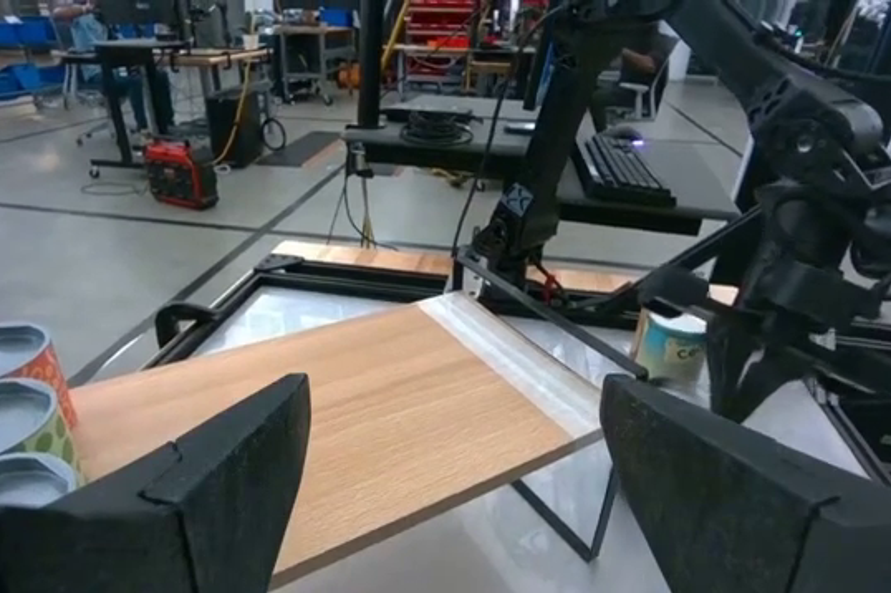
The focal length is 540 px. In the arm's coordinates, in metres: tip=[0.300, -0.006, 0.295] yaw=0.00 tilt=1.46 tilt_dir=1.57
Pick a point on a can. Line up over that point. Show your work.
Can: pixel (0, 350)
Where the gripper would land: below the image
Offset right in the image ≈ -0.240 m
Offset up in the image ≈ 0.168 m
Image right, in the arm's axes = (cos(yaw), sin(yaw)) = (cos(0.00), sin(0.00)) = (1.000, 0.000)
Image up, in the arm's axes = (-sin(yaw), cos(yaw)) = (0.000, 1.000)
Move = offset right * image right + offset up * image up = -0.240 * (1.000, 0.000) + 0.168 * (0.000, 1.000) = (-0.240, 0.168) m
Target = tip + move = (0.300, -0.006) + (-0.240, 0.168) = (0.060, 0.162) m
Distance to move = sqrt((-0.240)^2 + 0.168^2) = 0.293 m
Lined up to begin with (within 0.02 m)? 0.293 >= 0.02, so no
